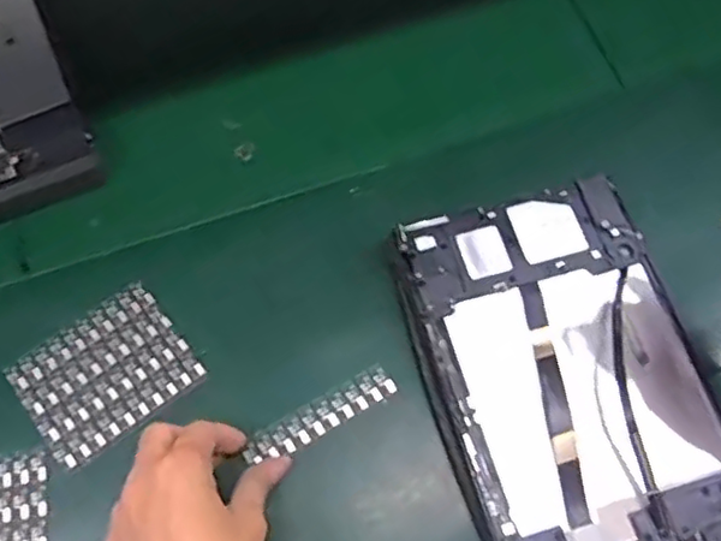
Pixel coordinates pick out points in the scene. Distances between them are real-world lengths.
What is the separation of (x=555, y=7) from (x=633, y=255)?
231 mm

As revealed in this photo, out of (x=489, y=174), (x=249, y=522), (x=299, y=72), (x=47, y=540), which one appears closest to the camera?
(x=249, y=522)

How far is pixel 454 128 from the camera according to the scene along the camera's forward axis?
0.53 meters

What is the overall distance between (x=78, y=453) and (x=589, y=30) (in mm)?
477

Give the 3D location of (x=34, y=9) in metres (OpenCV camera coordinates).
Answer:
(-0.250, -0.200, 0.563)

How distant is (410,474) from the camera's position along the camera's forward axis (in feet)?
1.46

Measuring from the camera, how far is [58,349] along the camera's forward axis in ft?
1.54

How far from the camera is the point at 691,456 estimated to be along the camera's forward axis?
489mm

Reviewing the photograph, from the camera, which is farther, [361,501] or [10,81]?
[10,81]

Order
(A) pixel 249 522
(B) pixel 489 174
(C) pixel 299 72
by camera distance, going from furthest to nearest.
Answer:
1. (C) pixel 299 72
2. (B) pixel 489 174
3. (A) pixel 249 522

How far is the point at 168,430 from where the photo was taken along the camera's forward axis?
16.28 inches

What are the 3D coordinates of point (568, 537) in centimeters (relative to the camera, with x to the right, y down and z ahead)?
(11.5, 14.7, 40.6)

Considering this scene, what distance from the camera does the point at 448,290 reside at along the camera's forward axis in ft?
1.51

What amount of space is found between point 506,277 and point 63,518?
305 millimetres

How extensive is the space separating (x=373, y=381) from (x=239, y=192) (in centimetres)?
16.6

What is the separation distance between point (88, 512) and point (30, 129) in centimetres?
26.5

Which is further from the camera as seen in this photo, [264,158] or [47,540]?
[264,158]

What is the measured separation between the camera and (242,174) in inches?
20.75

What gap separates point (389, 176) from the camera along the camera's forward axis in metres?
0.51

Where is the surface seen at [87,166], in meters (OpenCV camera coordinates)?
(-0.187, -0.071, 0.502)

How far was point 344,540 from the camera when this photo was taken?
1.402 feet

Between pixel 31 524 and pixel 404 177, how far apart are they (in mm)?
319

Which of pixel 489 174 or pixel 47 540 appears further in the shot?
pixel 489 174
